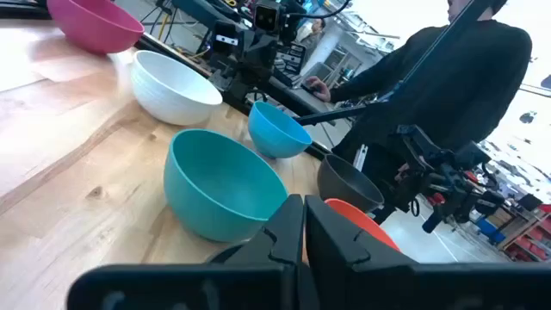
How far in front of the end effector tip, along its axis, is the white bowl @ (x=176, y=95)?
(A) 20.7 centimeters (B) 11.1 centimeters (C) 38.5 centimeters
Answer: (C) 38.5 centimeters
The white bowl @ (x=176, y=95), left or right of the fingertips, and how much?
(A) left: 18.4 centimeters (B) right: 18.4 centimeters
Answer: (A) left: 18.4 centimeters
